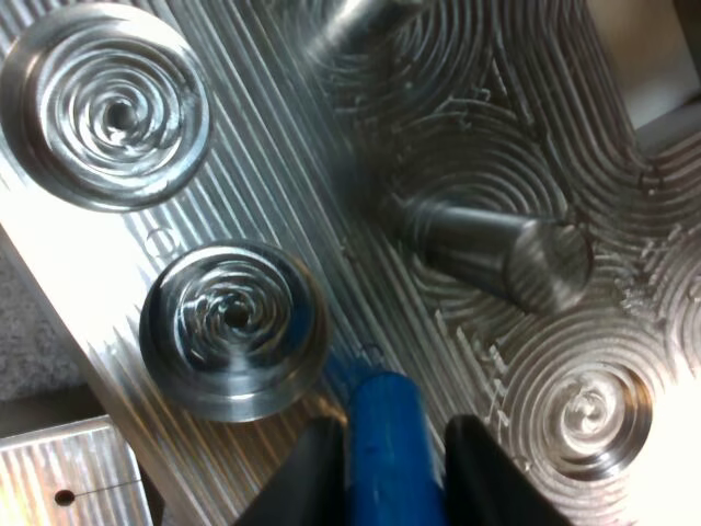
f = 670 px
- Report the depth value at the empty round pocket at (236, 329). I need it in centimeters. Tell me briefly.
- Close to 15.2 centimeters.
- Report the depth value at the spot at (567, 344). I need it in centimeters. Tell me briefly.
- Close to 16.3 centimeters.
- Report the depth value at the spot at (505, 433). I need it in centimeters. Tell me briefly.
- Close to 16.3 centimeters.
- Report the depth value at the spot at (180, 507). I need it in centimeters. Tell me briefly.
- Close to 15.0 centimeters.
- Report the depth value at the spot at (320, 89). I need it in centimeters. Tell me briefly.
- Close to 14.1 centimeters.
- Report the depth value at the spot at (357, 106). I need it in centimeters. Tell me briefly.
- Close to 14.3 centimeters.
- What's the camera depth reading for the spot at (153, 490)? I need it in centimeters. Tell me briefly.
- Somewhere near 18.2 centimeters.
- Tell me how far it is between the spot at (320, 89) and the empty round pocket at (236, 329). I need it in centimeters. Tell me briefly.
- Somewhere around 5.6 centimeters.
